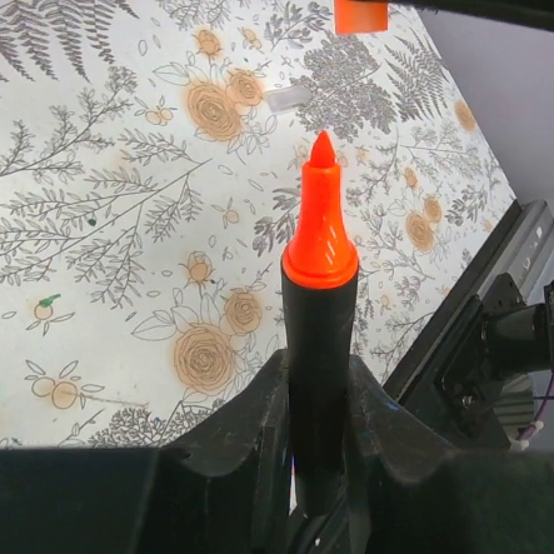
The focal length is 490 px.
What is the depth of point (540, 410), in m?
0.525
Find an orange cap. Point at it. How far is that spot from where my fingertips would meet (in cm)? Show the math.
Where the fingertips would meet: pixel (318, 364), depth ≈ 14.9 cm
Orange cap: pixel (355, 19), depth ≈ 14.0 cm
Ahead = object depth - fingertip depth = 14.0 - 14.9 = -0.9 cm
Right of the fingertips ≈ 1.1 cm
Down from the fingertips ≈ -10.0 cm
Distance = √(ahead² + right² + down²) = √((-0.9)² + 1.1² + (-10.0)²) = 10.1 cm
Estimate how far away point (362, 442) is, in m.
0.082
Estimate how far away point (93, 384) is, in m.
0.243
